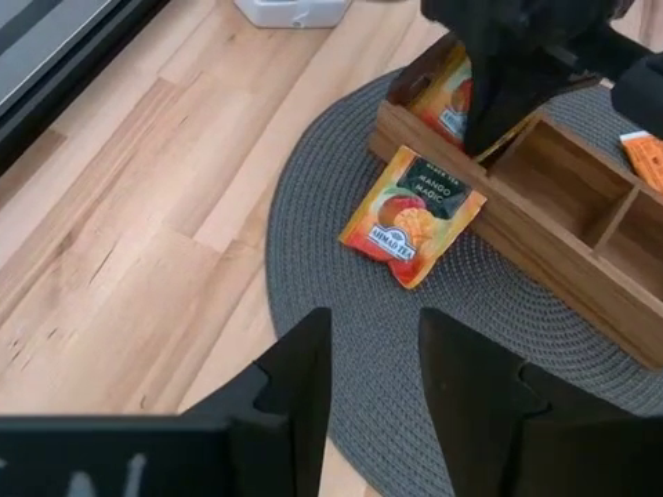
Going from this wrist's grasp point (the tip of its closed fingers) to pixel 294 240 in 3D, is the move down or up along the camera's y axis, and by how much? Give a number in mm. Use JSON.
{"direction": "up", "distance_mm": 25}

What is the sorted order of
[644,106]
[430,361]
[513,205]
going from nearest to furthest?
[430,361]
[644,106]
[513,205]

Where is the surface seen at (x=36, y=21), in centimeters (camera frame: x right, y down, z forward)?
(-92.9, -71.6, 141.1)

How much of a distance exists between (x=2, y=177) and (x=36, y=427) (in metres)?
0.33

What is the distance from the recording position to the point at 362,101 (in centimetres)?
34.8

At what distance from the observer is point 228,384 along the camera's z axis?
2.68 inches

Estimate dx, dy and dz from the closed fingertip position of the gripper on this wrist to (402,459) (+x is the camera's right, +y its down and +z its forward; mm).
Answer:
(28, 98, 139)

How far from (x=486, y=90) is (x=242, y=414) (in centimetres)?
24.5

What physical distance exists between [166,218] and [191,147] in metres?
0.06

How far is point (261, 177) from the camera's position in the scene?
0.31 meters

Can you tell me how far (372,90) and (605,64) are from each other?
0.604ft

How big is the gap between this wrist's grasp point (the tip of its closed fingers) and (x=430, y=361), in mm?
18

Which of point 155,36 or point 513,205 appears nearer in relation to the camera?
point 513,205

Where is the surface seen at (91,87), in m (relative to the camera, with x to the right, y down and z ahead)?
(-0.176, -0.118, 0.328)

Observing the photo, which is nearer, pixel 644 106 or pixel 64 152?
pixel 644 106

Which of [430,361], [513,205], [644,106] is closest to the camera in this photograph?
[430,361]

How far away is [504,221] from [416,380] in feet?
0.38

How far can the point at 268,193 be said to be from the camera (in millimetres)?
308

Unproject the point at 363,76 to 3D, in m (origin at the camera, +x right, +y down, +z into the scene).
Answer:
(0.026, -0.139, 0.361)

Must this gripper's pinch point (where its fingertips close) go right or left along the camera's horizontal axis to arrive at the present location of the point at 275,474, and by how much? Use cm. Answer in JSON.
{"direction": "left", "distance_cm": 1.8}

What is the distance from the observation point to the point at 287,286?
28.1 centimetres

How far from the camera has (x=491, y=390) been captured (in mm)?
67

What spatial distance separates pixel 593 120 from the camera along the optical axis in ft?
1.19

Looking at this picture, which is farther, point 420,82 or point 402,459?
point 420,82

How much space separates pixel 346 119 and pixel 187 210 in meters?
0.14

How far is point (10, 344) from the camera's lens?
25.2 centimetres

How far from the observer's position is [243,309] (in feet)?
0.90
